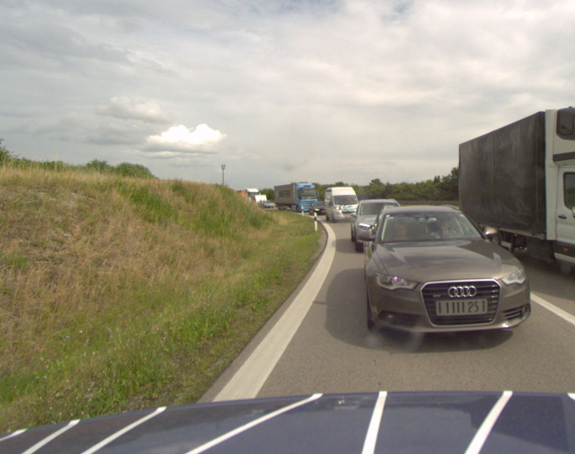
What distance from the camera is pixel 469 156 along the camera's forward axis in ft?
30.4

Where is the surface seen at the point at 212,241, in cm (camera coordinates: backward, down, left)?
(-1501, 50, 249)

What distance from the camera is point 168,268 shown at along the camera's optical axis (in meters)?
10.6

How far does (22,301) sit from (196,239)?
22.5 ft

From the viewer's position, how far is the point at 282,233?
68.1 feet

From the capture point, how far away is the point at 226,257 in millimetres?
13037

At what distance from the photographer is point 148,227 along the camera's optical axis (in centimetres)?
1324

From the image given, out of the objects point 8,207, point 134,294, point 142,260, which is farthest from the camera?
point 142,260

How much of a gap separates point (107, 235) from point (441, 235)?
8.53m

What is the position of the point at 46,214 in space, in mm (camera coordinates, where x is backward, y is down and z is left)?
(-10329, -323, 5270)

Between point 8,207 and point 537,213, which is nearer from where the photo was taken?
point 537,213

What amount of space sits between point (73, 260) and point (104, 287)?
1.18 meters

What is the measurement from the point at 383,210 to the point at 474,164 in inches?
210

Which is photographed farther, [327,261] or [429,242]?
[327,261]

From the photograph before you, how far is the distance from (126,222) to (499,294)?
11.4 metres

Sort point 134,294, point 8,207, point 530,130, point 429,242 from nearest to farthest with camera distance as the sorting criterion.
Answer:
point 429,242 → point 530,130 → point 134,294 → point 8,207

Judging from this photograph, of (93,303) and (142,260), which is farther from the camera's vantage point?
(142,260)

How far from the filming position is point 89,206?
12357mm

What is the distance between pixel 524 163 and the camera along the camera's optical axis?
6.28 meters

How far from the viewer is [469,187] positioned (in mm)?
9242

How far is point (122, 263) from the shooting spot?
396 inches

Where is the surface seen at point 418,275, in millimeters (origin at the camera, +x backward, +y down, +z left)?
(-3810, 536, -1441)

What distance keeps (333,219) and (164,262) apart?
18864mm
